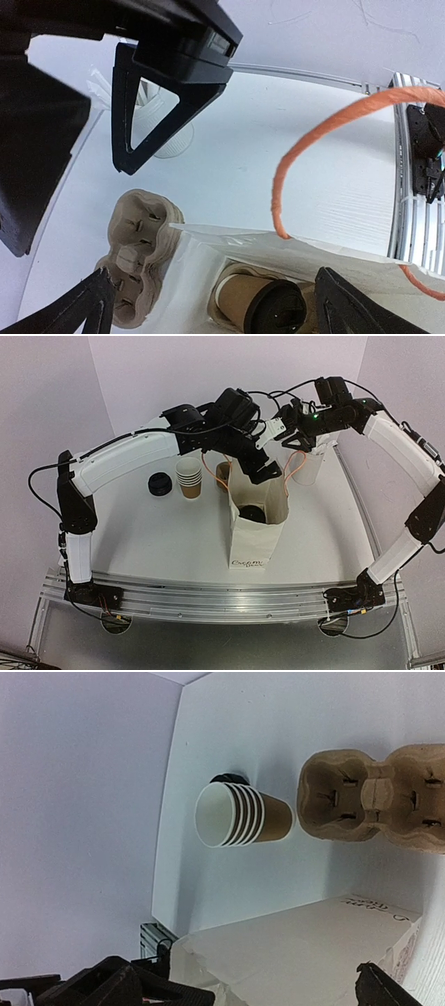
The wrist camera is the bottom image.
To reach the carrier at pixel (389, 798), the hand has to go right.
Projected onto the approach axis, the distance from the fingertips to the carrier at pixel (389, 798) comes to 0.193 m.
